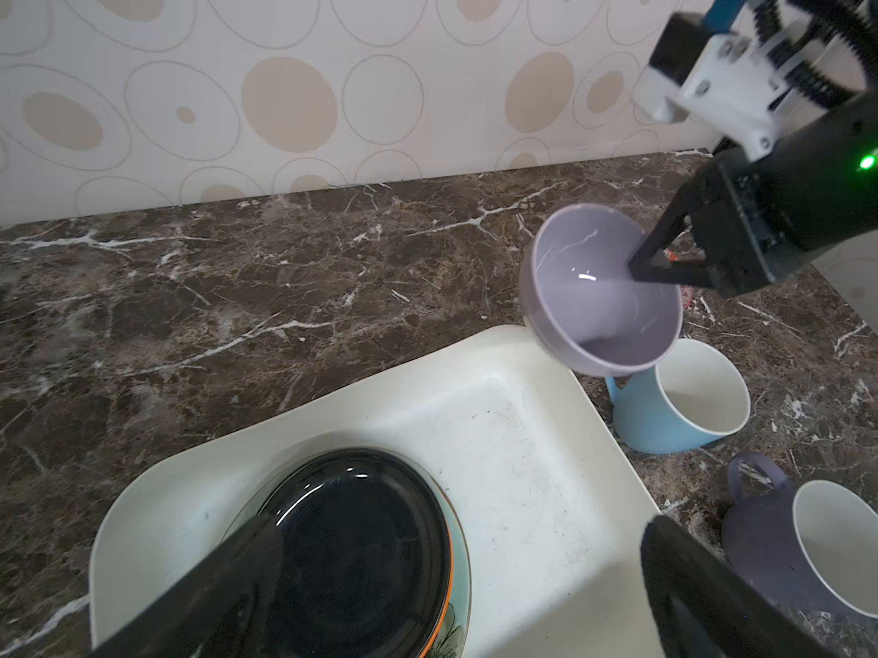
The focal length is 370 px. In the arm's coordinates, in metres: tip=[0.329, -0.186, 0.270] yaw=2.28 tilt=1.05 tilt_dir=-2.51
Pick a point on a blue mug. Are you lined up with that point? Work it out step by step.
Blue mug: pixel (707, 403)
Going straight down, the gripper lands at: (420, 571)
Error right in the image ≈ 0.266 m
Error up in the image ≈ 0.124 m
Image right, in the arm's axes = (cos(yaw), sin(yaw)) = (cos(2.28), sin(2.28)) = (-0.651, 0.759)
Image up, in the arm's axes = (-sin(yaw), cos(yaw)) = (-0.759, -0.651)
Move = error right * image right + error up * image up = 0.266 * (-0.651, 0.759) + 0.124 * (-0.759, -0.651) = (-0.267, 0.121) m
New position = tip + move = (0.329, -0.186) + (-0.267, 0.121) = (0.062, -0.065) m
Length of the move = sqrt((-0.267)^2 + 0.121^2) = 0.293 m
Lined up (within 0.02 m)? 0.293 >= 0.02, so no
